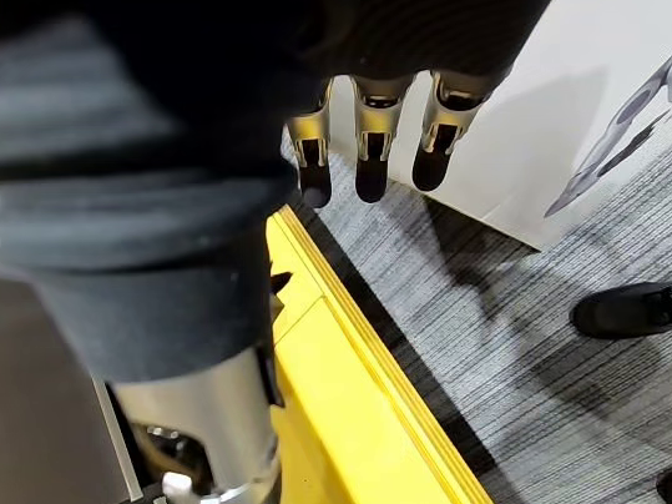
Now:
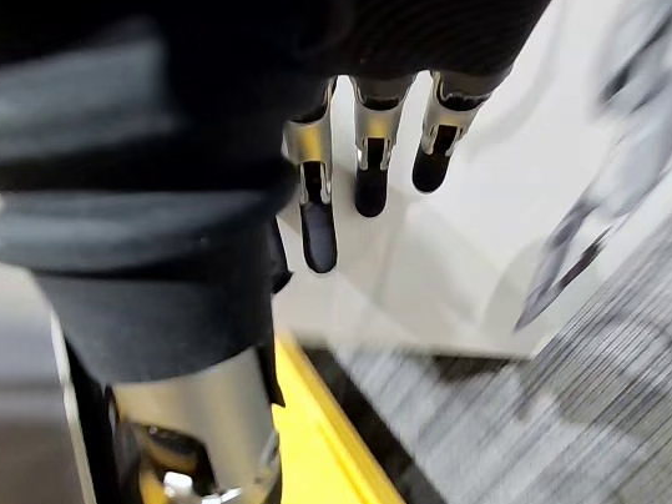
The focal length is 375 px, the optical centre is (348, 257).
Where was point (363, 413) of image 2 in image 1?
[362, 296]
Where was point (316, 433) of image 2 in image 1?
[327, 306]
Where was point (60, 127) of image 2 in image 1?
on the gripper
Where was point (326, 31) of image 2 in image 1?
on the gripper
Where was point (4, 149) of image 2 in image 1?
on the gripper
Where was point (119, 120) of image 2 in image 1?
on the gripper
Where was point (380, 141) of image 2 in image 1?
on the gripper
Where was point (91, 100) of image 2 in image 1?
on the gripper
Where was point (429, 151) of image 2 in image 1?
on the gripper
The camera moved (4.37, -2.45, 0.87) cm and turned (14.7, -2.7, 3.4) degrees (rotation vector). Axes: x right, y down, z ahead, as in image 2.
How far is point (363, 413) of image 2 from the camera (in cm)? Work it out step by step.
Same point in image 1: (362, 296)
Lens distortion: small
Without the rotation = (362, 296) rotated by (-14.7, 2.7, -3.4) degrees = (387, 397)
Parallax in x = 387 − 363 = 24 px
Pixels from centre = 387 − 348 = 39 px
Depth = (focal length × move right − pixels from centre × move ahead) / parallax = (375 × 4.37 − 39 × 0.87) / 24 = (1638.75 − 33.93) / 24 = 1604.82 / 24 = 66.9 cm
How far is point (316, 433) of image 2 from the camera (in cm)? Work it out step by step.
Same point in image 1: (327, 306)
Lens distortion: small
Without the rotation = (327, 306) rotated by (-14.7, 2.7, -3.4) degrees = (350, 410)
Parallax in x = 350 − 316 = 34 px
Pixels from centre = 350 − 348 = 2 px
Depth = (focal length × move right − pixels from centre × move ahead) / parallax = (375 × 4.37 − 2 × 0.87) / 34 = (1638.75 − 1.74) / 34 = 1637.01 / 34 = 48.1 cm
